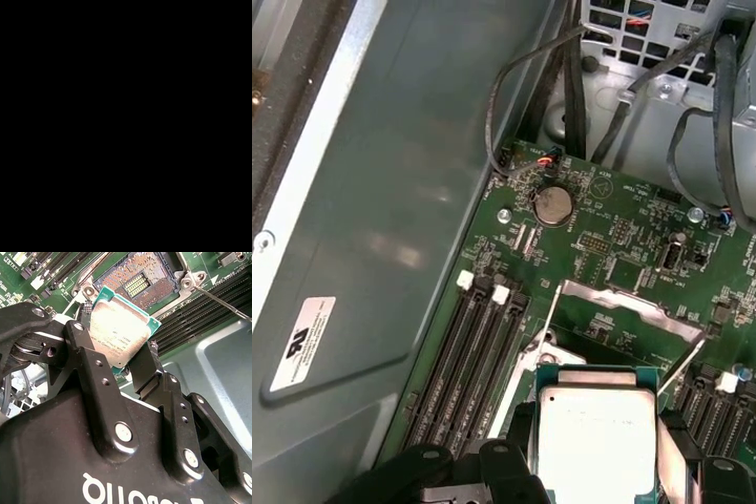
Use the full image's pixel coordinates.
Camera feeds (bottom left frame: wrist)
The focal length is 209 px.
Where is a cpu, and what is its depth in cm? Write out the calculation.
Location: (121, 330)
Opposite edges: (91, 315), (139, 349)
Span in the image = sqrt((139 - 91)^2 + (349 - 315)^2) = 59 px
Actual span ≈ 4.2 cm
Depth = focal length * actual span / span in the image = 209 * 4.2 / 59 = 14.9 cm
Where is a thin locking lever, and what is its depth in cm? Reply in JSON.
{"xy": [222, 302], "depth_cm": 15.0}
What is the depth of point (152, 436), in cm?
8.1
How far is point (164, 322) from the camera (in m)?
0.206
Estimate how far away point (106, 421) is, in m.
0.067
